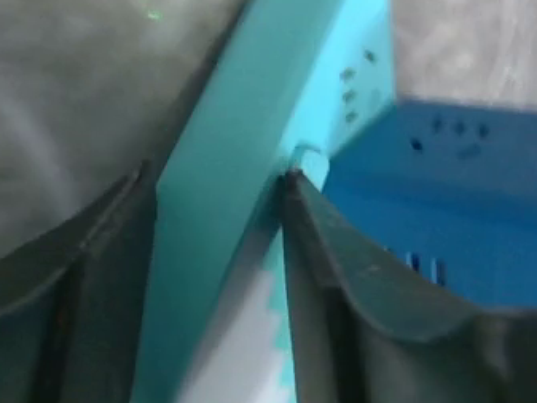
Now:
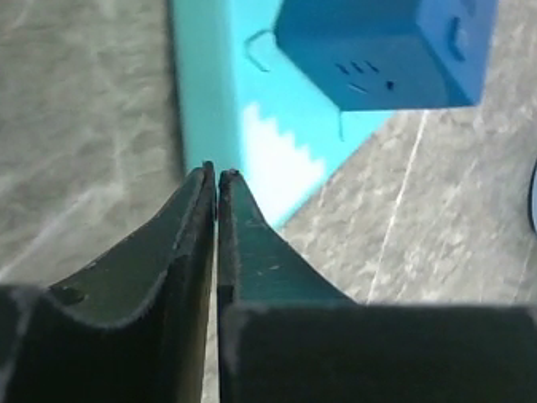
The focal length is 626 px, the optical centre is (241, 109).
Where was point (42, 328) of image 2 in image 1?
on the gripper
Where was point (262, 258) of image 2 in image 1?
on the gripper
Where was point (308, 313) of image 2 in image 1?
on the gripper
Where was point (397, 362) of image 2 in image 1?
on the gripper
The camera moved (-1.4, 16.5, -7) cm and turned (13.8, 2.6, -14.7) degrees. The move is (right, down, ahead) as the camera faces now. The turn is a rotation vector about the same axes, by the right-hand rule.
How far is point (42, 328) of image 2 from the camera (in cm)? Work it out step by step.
Match in image 1: it moves with the camera, so can't triangulate
Estimated depth ≈ 3.6 cm
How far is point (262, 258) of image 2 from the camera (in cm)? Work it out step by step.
Match in image 1: it moves with the camera, so can't triangulate
Estimated depth ≈ 9.1 cm
